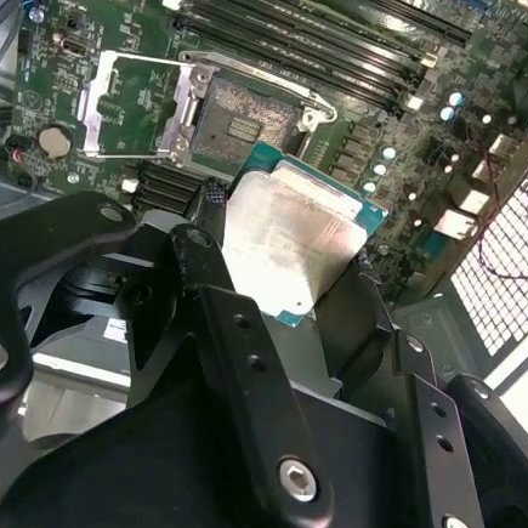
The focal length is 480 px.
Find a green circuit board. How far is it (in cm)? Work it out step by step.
Position in the image: (385, 50)
Edges: (43, 16), (472, 153)
Apparent span = √((472 - 43)² + (153 - 16)²) = 450 px
Physical span ≈ 27.4 cm
Distance from the camera = focal length · physical span / apparent span = 480 · 27.4 / 450 = 29.2 cm
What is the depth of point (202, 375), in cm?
8.0
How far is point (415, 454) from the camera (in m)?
0.08
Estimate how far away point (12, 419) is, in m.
0.06
